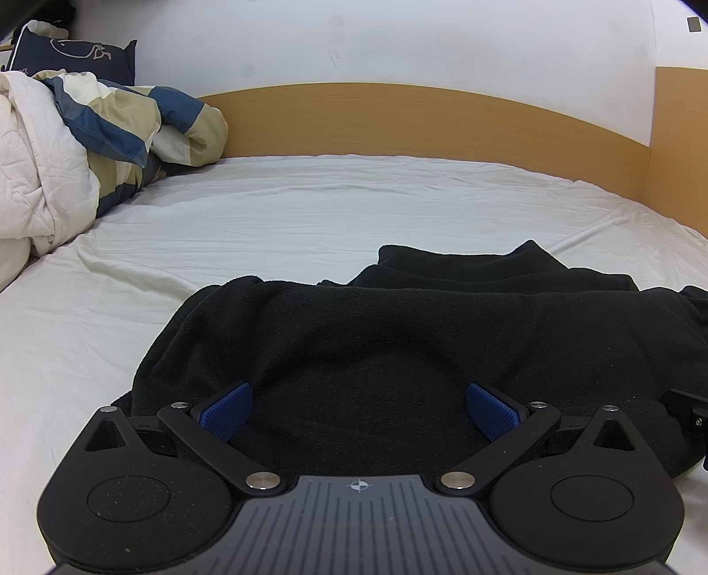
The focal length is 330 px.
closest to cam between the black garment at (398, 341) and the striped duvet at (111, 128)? The black garment
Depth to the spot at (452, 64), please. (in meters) Roughly 0.743 m
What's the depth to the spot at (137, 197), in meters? Roughly 0.595 m
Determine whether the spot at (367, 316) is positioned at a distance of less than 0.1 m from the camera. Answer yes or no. No
